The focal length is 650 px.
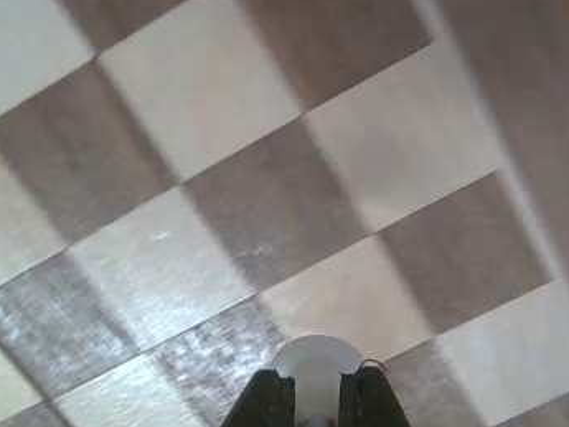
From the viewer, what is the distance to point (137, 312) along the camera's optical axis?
0.150 m

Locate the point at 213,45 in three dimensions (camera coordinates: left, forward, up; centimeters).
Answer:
(1.4, 12.6, 3.3)

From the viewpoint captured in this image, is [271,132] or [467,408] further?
[467,408]

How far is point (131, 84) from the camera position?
0.129 meters

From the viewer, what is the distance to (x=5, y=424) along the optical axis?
0.163m

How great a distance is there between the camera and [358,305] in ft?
0.485

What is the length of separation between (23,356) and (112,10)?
0.275 ft

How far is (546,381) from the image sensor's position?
0.155 meters

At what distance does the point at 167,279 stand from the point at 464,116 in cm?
7.3

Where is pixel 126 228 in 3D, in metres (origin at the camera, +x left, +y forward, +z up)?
(0.034, 0.141, -0.003)

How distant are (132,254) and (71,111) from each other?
0.034 metres

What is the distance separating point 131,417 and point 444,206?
3.58 inches

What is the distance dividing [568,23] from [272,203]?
7.0cm

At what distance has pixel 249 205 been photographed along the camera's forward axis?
13.9 centimetres

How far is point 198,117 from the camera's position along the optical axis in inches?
5.18

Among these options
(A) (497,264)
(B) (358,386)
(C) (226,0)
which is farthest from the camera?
(A) (497,264)

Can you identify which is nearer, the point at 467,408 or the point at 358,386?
the point at 358,386

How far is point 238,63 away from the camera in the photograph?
127mm

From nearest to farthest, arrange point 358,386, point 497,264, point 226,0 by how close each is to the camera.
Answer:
point 358,386 < point 226,0 < point 497,264

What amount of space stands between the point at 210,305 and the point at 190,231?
0.019 metres

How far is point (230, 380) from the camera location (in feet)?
0.513

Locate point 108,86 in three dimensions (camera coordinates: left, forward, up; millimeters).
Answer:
(35, 129, 25)
